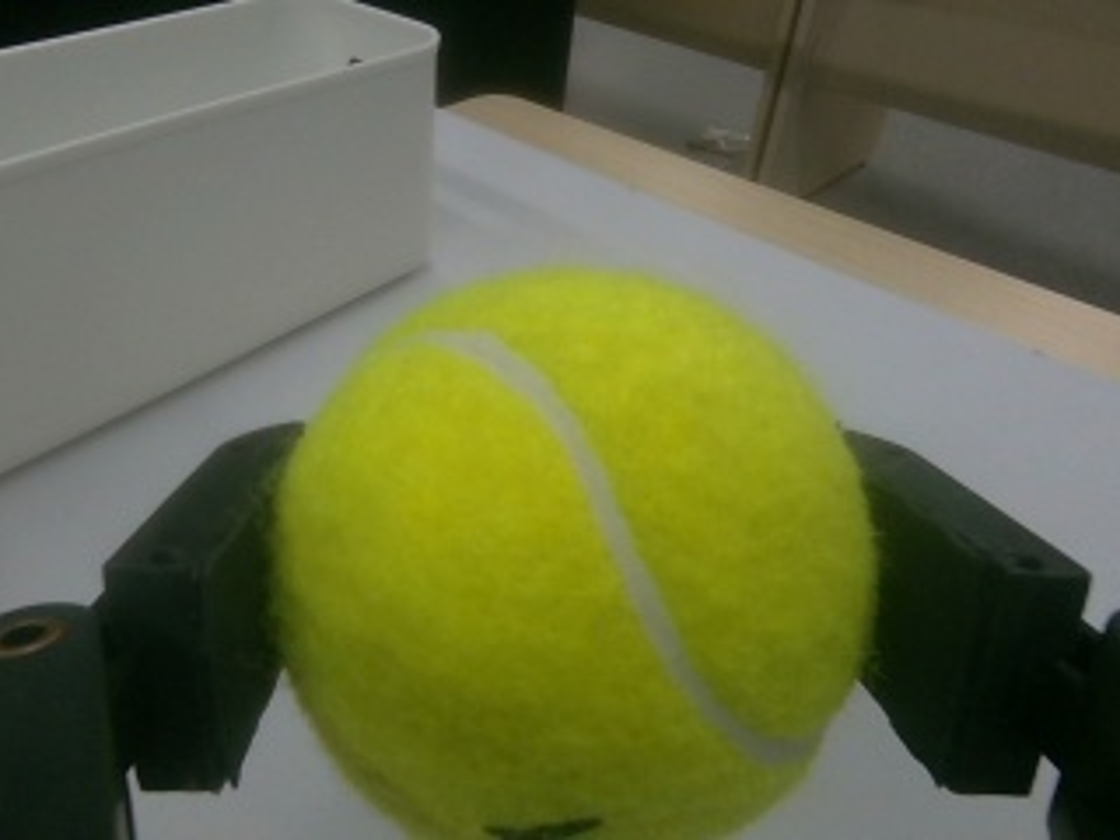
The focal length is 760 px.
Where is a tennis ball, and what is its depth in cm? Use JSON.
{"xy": [575, 575], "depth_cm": 6.5}
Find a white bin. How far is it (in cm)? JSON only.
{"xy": [64, 215], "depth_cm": 21.0}
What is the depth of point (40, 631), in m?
0.065
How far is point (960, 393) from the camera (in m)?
0.280
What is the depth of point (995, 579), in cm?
6.8
